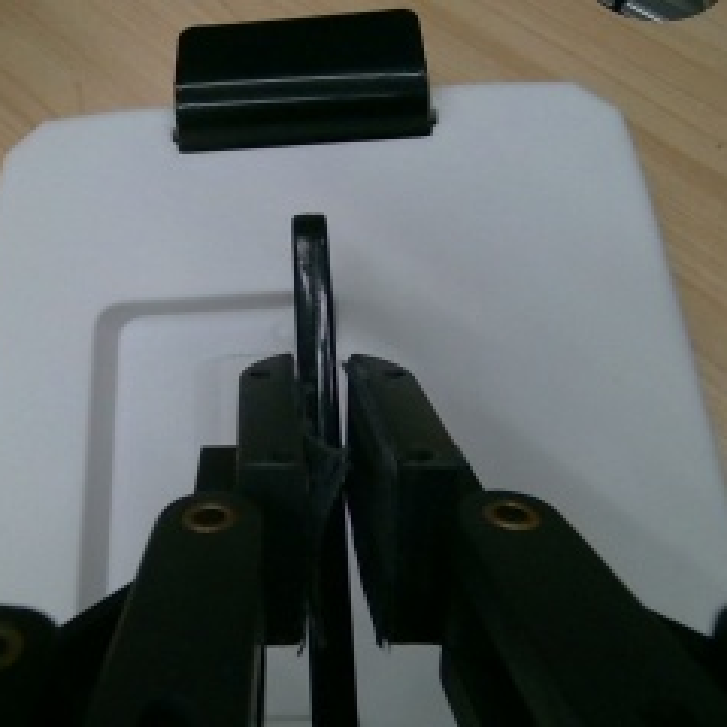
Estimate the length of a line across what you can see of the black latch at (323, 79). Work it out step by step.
Real size ≈ 6.5 cm
Edge pixels: (175, 92), (426, 71)
Size in the image = √((426 − 175)² + (92 − 71)²) = 252 px
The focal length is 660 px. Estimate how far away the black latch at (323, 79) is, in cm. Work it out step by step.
Depth = focal length × real size ÷ size in the image = 660 × 6.5 ÷ 252 = 17.0 cm
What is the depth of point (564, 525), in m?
0.067
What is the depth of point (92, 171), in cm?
18.0
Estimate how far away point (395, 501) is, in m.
0.074
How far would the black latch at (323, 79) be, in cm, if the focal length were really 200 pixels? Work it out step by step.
Depth = focal length × real size ÷ size in the image = 200 × 6.5 ÷ 252 = 5.2 cm
